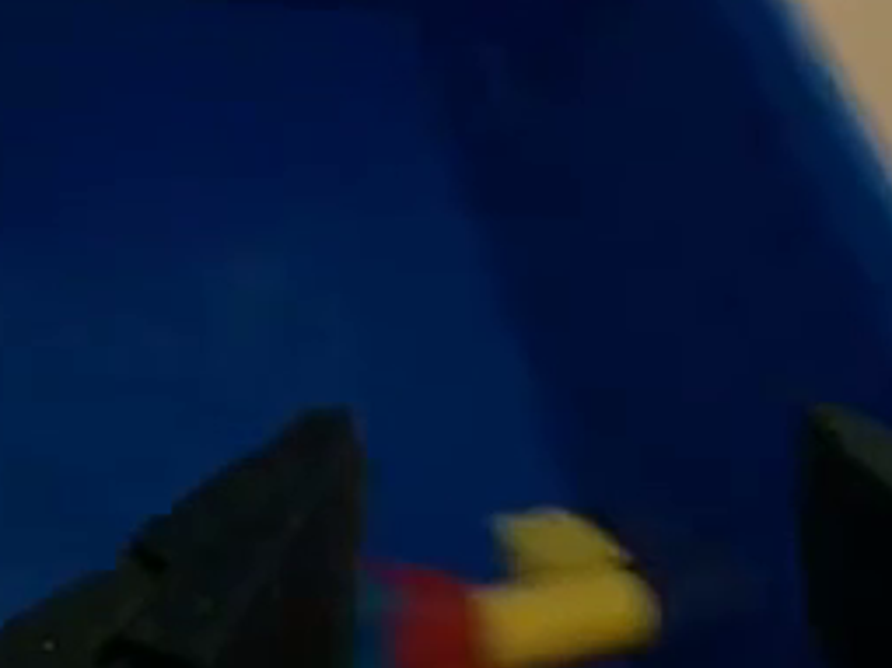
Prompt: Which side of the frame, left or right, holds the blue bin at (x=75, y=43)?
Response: Left

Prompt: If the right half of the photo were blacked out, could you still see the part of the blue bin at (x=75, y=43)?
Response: Yes

